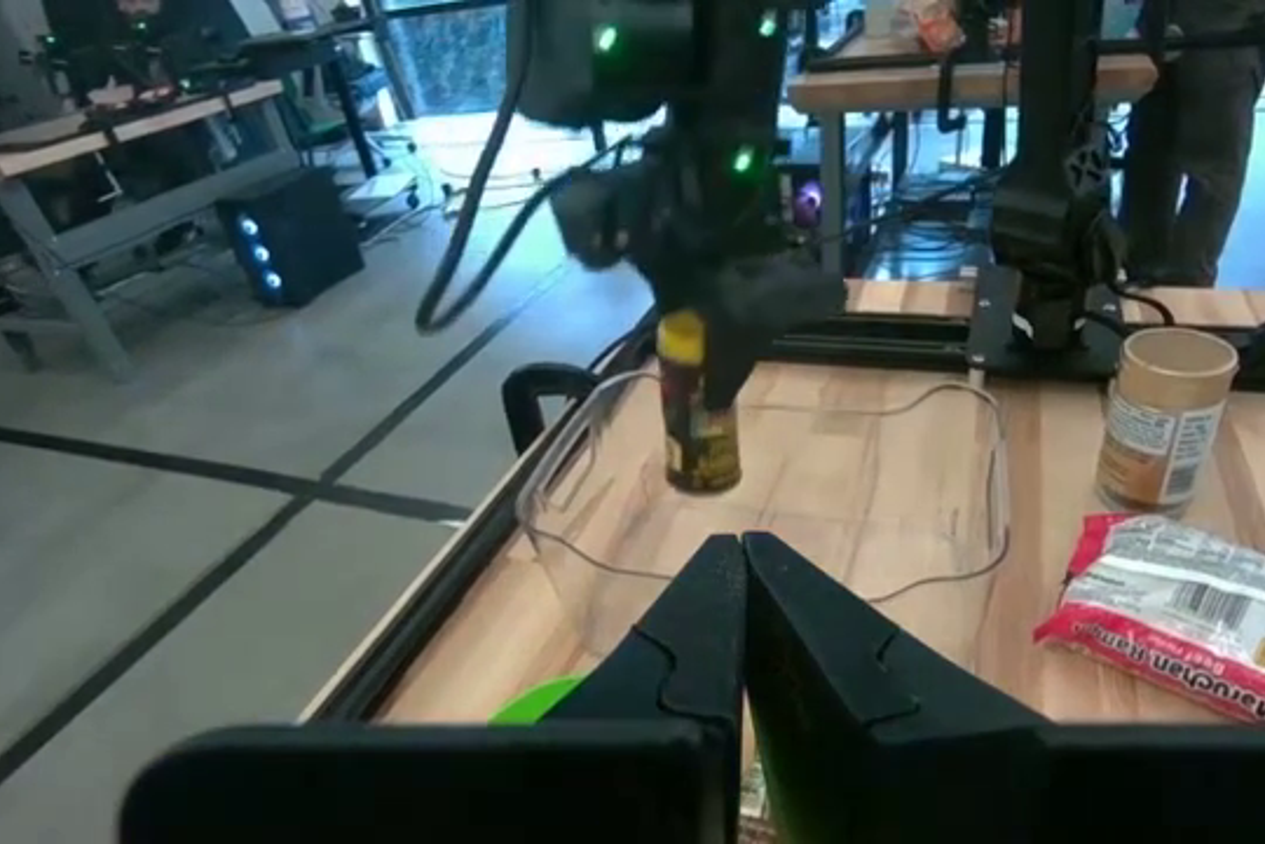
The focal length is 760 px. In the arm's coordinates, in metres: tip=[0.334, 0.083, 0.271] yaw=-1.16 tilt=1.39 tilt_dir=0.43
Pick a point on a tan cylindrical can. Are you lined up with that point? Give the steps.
Tan cylindrical can: at (1167, 402)
Spot straight below the gripper: below the image
Offset right in the image ≈ 0.253 m
Offset up in the image ≈ 0.303 m
Image right, in the arm's axes = (cos(yaw), sin(yaw)) = (cos(-1.16), sin(-1.16)) = (0.399, -0.917)
Image up, in the arm's axes = (-sin(yaw), cos(yaw)) = (0.917, 0.399)
Move = offset right * image right + offset up * image up = 0.253 * (0.399, -0.917) + 0.303 * (0.917, 0.399) = (0.379, -0.111) m
Target = tip + move = (0.334, 0.083) + (0.379, -0.111) = (0.713, -0.028) m
Distance to move = sqrt(0.379^2 + (-0.111)^2) = 0.395 m
Lined up (within 0.02 m)? 0.395 >= 0.02, so no
